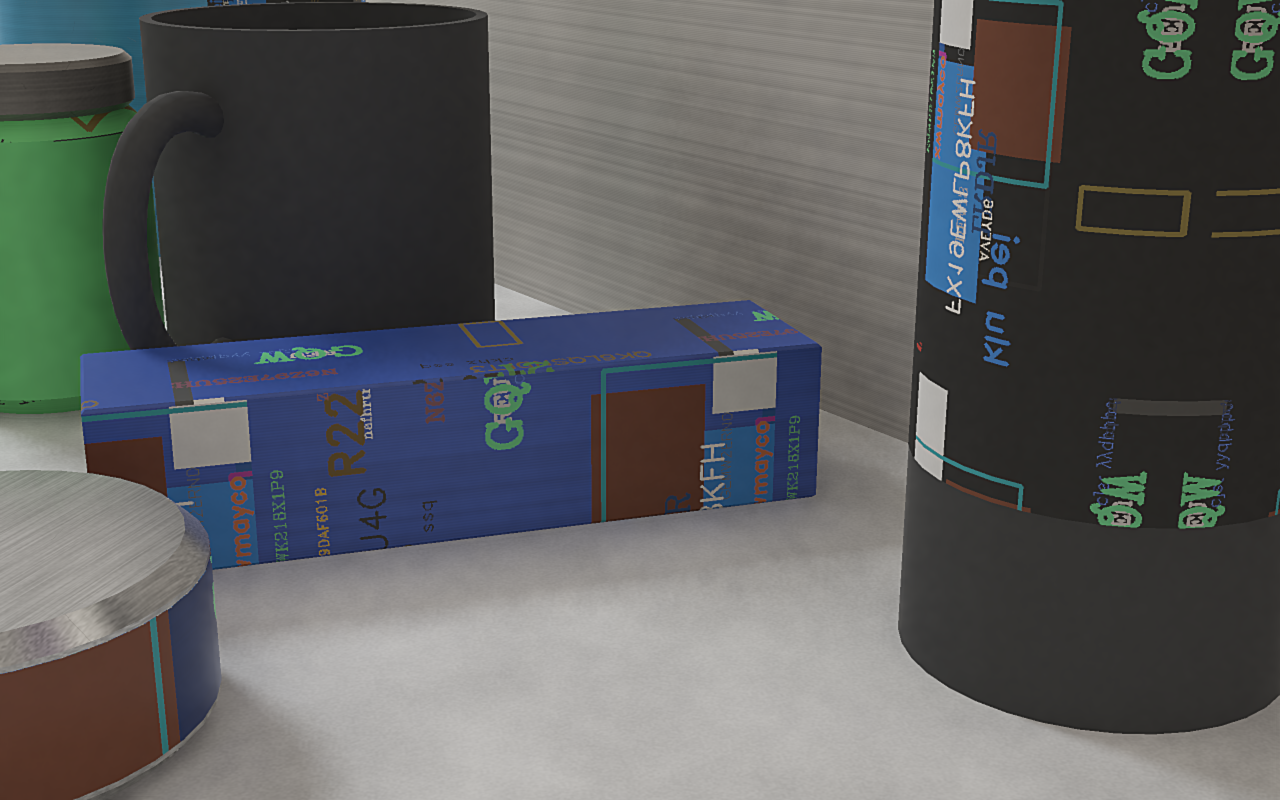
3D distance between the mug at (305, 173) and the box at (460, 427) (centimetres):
8.3
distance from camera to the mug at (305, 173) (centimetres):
40.2
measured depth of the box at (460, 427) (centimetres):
36.6
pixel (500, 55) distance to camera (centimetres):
57.6
